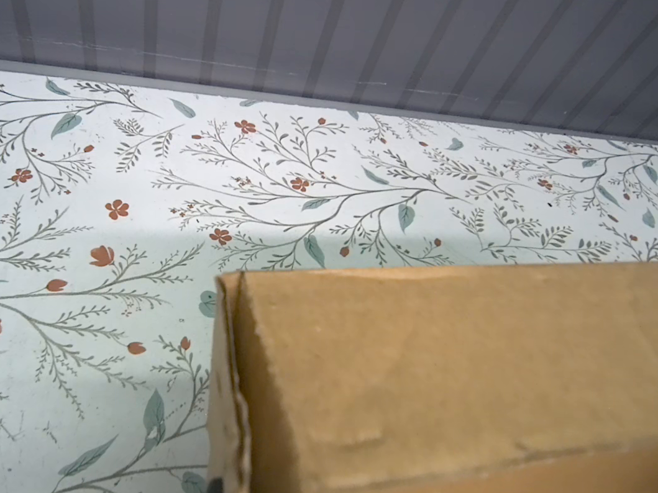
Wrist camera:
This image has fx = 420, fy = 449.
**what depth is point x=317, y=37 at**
approx. 16.8 in

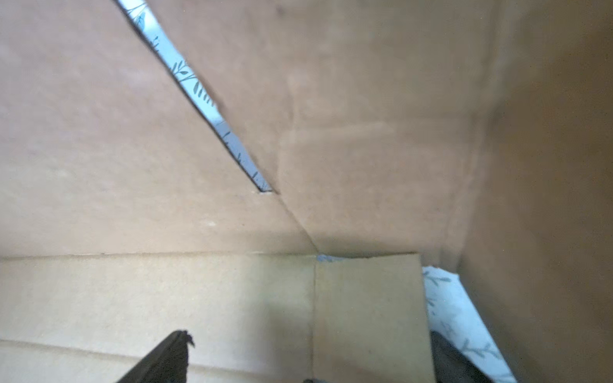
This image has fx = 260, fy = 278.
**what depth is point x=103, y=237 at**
approx. 5.7 in

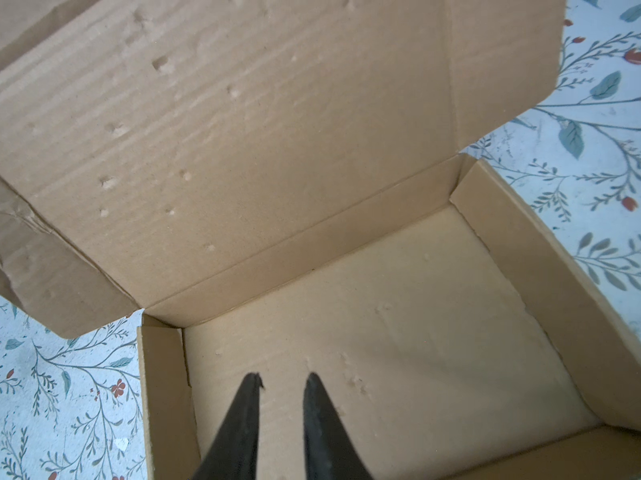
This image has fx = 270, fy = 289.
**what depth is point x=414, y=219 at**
approx. 9.7 in

